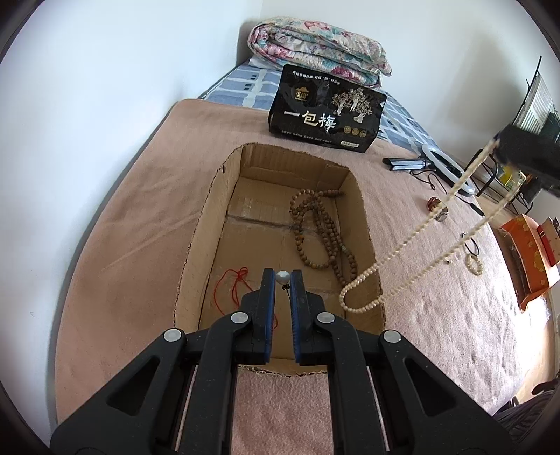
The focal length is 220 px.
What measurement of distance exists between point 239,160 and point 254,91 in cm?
48.6

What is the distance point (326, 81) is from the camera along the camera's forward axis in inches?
13.68

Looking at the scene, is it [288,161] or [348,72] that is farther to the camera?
[348,72]

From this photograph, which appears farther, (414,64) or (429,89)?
(429,89)

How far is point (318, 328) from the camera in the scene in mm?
73

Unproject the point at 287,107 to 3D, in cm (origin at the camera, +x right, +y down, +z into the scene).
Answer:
(1.3, -21.7, 37.2)

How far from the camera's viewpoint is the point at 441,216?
378 millimetres

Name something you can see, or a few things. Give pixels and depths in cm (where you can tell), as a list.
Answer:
- folded quilt (315, 46): 77.1 cm
- open cardboard box (207, 224): 20.6 cm
- red cord (231, 287)
- cream bead necklace (420, 228)
- pearl pendant (282, 277): 12.0 cm
- black snack bag (326, 112): 38.8 cm

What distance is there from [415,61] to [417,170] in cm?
134.5

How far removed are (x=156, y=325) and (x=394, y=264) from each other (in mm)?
315

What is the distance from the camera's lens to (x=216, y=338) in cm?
6.5

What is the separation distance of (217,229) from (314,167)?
0.16m

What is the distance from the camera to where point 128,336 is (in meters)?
0.16

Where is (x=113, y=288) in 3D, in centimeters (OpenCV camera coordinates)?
(-18.6, 7.5, 17.9)

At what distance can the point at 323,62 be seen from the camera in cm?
83.6

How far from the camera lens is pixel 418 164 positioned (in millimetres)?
483

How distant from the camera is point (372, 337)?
0.07 meters

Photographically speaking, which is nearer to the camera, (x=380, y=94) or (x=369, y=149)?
(x=380, y=94)
